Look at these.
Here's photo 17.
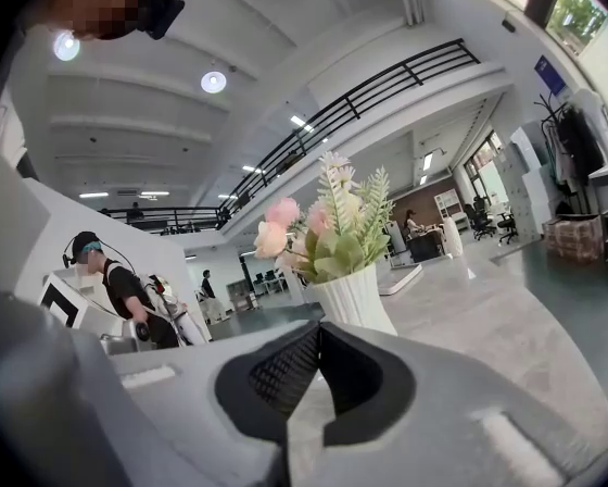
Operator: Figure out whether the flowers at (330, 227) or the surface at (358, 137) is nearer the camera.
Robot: the flowers at (330, 227)
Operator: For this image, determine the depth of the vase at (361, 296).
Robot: 0.15 meters
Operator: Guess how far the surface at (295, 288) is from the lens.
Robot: 3.72 meters
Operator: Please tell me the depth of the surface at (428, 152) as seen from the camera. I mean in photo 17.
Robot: 3.17 meters
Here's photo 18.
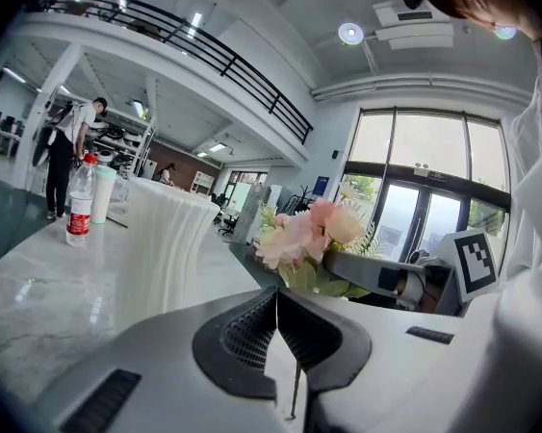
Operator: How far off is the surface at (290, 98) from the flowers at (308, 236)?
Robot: 4.34 meters
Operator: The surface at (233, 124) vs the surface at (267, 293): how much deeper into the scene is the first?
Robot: 2.74 meters
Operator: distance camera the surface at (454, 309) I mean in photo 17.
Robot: 0.32 meters
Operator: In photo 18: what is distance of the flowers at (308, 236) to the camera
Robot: 0.15 meters
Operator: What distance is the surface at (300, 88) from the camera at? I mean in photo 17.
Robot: 3.20 meters
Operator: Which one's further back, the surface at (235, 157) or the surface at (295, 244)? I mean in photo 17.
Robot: the surface at (235, 157)
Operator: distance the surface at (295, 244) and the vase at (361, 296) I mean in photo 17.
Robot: 0.08 meters
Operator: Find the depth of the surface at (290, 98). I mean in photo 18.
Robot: 3.16 meters
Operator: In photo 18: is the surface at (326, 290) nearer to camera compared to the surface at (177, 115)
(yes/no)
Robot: yes
